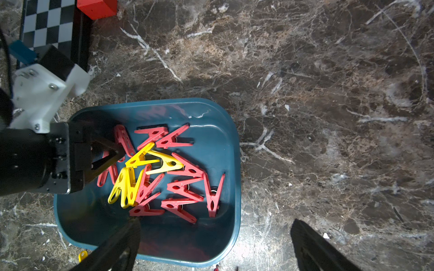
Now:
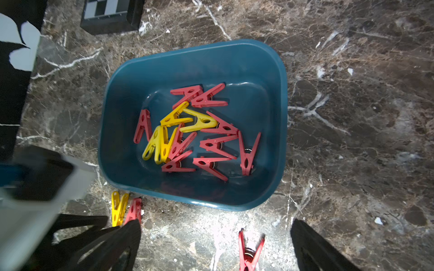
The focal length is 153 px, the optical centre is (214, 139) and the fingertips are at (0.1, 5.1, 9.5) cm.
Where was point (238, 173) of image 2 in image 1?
[205, 213]
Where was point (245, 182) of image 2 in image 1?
[212, 223]
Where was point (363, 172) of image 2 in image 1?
[309, 195]
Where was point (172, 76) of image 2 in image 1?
[134, 118]
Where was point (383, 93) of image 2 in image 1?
[314, 124]
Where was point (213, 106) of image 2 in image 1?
[179, 147]
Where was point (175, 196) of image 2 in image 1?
[144, 255]
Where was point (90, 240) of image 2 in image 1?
out of view
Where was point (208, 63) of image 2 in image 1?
[169, 111]
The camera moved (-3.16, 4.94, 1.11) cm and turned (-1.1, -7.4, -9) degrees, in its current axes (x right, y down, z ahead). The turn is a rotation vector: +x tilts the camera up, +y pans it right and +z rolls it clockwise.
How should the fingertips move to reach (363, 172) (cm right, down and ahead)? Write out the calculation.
Match in image 1: (309, 195)
Lens distortion: small
Without the rotation = (309, 195) rotated by (1.1, 7.4, 9) degrees = (327, 214)
Shift in y = 214 - 172 = 42 px
Pixels from centre = 214 - 139 = 75 px
Depth = (focal length * move down - pixels from centre * move ahead) / shift = (153 * 4.94 - 75 * 1.11) / 42 = (755.82 - 83.25) / 42 = 672.57 / 42 = 16.0 cm
Right of the camera ~ 15.7 cm
Down from the camera ~ 3.3 cm
Offset = (right, down, depth) - fingertips = (15.7, 3.3, 16.0) - (0.1, 5.1, 9.5) = (15.6, -1.8, 6.5) cm
Between the fingers? no
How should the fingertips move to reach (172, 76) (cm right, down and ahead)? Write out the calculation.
Match in image 1: (134, 118)
Lens distortion: small, but non-square pixels can throw off triangulation
Depth by eye ~ 24.0 cm
Right of the camera ~ -6.6 cm
Down from the camera ~ -9.2 cm
Offset = (right, down, depth) - fingertips = (-6.6, -9.2, 24.0) - (0.1, 5.1, 9.5) = (-6.7, -14.3, 14.5) cm
Between the fingers? no
